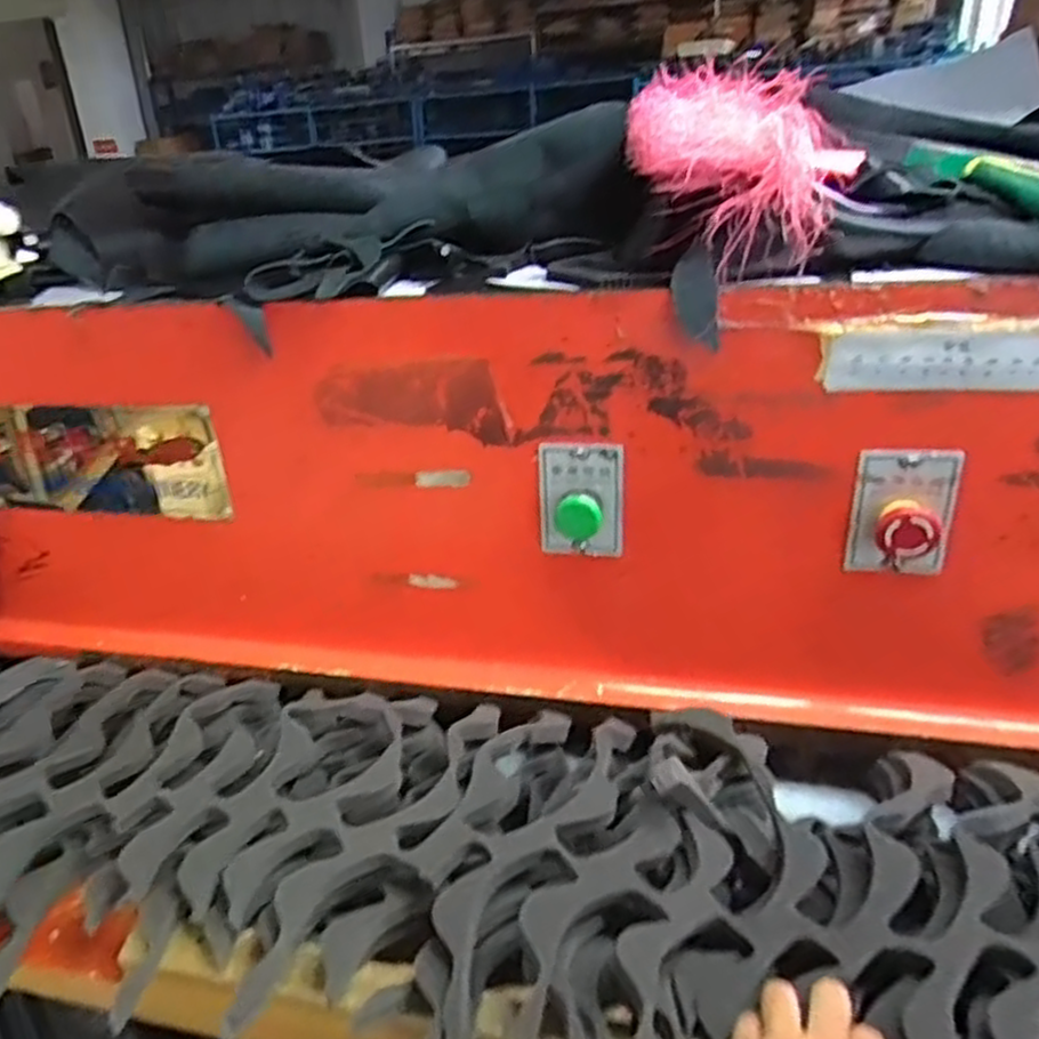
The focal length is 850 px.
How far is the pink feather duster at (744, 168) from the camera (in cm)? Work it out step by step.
Edges: (626, 159), (866, 159)
True span ~ 14.4 cm
Span in pixels = 866 - 626 = 240 px
Distance from the camera = focal length * true span / span in pixels = 850 * 14.4 / 240 = 51.0 cm
